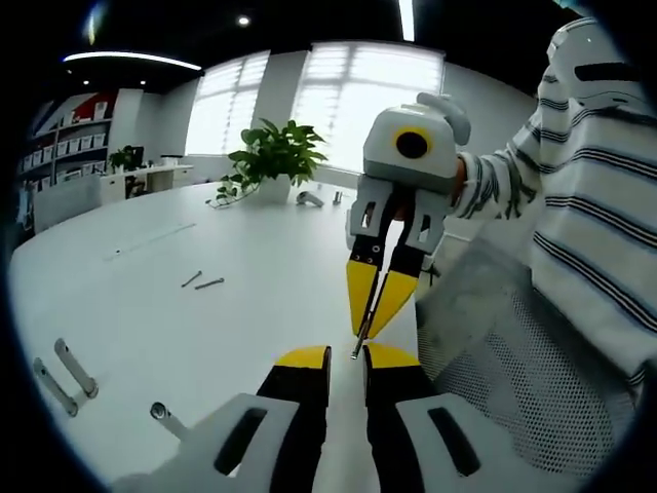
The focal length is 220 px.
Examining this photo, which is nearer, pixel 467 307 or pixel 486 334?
pixel 486 334

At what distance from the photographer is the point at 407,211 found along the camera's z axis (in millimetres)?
182

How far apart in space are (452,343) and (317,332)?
0.595 ft

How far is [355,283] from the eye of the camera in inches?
5.53

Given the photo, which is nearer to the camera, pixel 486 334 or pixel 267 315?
pixel 486 334

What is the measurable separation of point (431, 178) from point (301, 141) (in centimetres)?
80.4

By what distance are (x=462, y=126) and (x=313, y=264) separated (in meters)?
0.357

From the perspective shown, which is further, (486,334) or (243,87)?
(243,87)

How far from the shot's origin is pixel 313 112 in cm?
227.9

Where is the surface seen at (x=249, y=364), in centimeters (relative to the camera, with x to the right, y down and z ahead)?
(-9.7, 11.7, 18.9)

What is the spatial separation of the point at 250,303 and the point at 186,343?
0.373 ft

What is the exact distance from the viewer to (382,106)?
6.830 feet

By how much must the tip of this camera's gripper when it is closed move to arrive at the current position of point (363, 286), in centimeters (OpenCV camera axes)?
(1.0, -3.6, 2.4)

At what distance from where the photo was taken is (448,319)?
0.284 m

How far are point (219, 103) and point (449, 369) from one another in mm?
4104

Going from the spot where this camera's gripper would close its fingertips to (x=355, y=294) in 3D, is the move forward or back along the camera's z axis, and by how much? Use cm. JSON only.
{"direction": "forward", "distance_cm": 2.2}

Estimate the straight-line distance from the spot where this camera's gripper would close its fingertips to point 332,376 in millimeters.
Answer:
112

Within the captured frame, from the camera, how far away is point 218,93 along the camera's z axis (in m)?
2.488

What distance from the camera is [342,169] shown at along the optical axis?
2.379m

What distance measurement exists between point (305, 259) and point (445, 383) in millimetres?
344

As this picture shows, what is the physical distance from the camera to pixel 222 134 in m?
2.698

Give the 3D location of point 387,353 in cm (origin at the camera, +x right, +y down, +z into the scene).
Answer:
(2.1, 5.0, 9.6)

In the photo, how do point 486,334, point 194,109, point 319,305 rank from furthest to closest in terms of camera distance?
1. point 194,109
2. point 319,305
3. point 486,334

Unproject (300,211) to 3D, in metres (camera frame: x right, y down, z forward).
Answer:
(-0.165, -0.155, 0.822)

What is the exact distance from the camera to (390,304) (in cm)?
13.2

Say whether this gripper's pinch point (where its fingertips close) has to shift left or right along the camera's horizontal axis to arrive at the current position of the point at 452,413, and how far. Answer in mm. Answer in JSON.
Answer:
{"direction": "right", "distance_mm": 31}

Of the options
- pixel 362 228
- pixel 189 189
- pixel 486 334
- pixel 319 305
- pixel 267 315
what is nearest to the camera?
pixel 362 228
